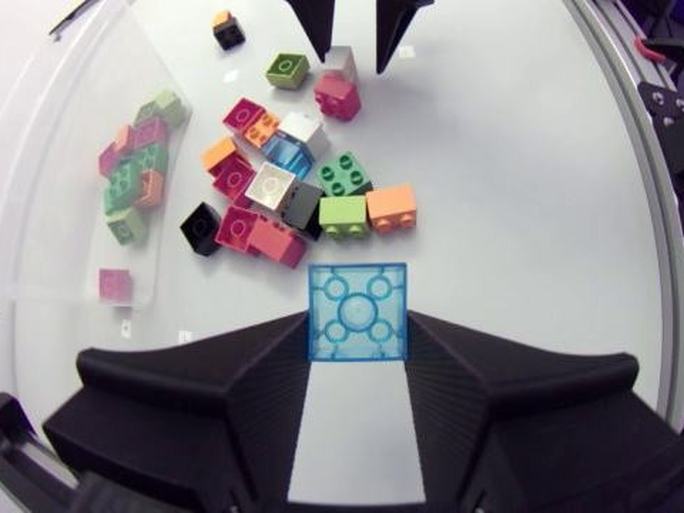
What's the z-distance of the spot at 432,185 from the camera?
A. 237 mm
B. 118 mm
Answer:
A.
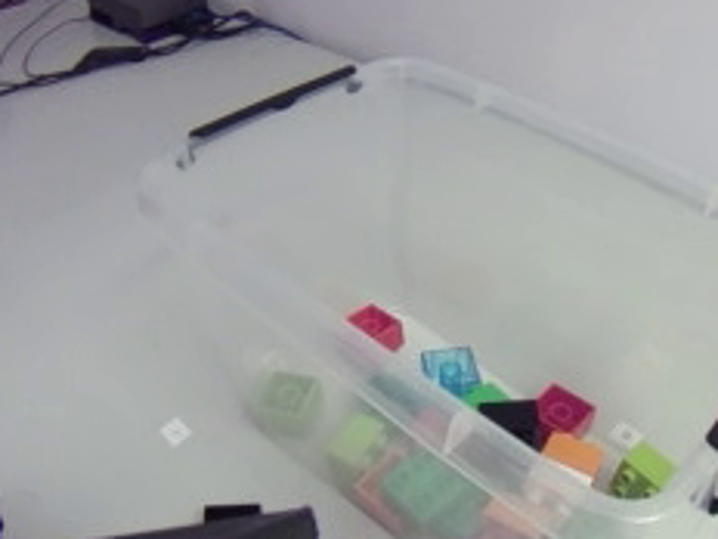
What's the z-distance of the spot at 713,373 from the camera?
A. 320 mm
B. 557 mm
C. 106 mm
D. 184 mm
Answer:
A.
